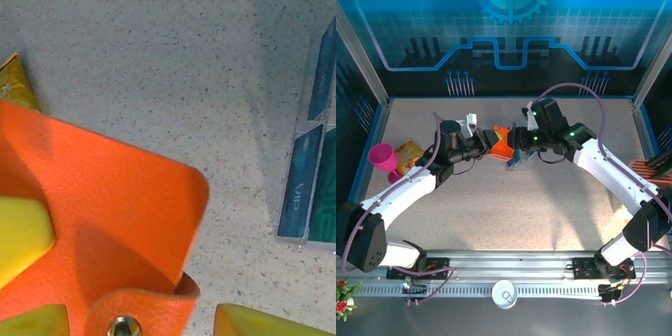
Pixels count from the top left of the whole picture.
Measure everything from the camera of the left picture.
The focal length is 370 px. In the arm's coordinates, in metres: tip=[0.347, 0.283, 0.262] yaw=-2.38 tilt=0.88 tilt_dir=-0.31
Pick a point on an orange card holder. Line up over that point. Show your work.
Orange card holder: pixel (87, 201)
Going straight down, the gripper lands at: (157, 320)
Gap right in the image ≈ -0.016 m
Gap up in the image ≈ 0.034 m
Image right, in the arm's axes = (cos(yaw), sin(yaw)) = (cos(-2.38), sin(-2.38)) = (-0.724, -0.690)
Image up, in the arm's axes = (-sin(yaw), cos(yaw)) = (0.690, -0.724)
Move = gap right × image right + gap up × image up = -0.016 × (-0.724, -0.690) + 0.034 × (0.690, -0.724) = (0.035, -0.014) m
Goal = tip + move = (0.347, 0.283) + (0.035, -0.014) = (0.382, 0.269) m
Distance to move = √(0.035² + (-0.014)²) = 0.038 m
Lined up to begin with (within 0.02 m)? 0.038 ≥ 0.02, so no
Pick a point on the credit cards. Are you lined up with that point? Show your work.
Credit cards: pixel (327, 192)
Going straight down, the gripper lands at: (157, 320)
Gap right in the image ≈ 0.039 m
Gap up in the image ≈ 0.075 m
Image right, in the arm's axes = (cos(yaw), sin(yaw)) = (cos(-2.38), sin(-2.38)) = (-0.724, -0.690)
Image up, in the arm's axes = (-sin(yaw), cos(yaw)) = (0.690, -0.724)
Move = gap right × image right + gap up × image up = 0.039 × (-0.724, -0.690) + 0.075 × (0.690, -0.724) = (0.024, -0.081) m
Goal = tip + move = (0.347, 0.283) + (0.024, -0.081) = (0.371, 0.202) m
Distance to move = √(0.024² + (-0.081)²) = 0.084 m
Lined up (within 0.02 m)? 0.084 ≥ 0.02, so no
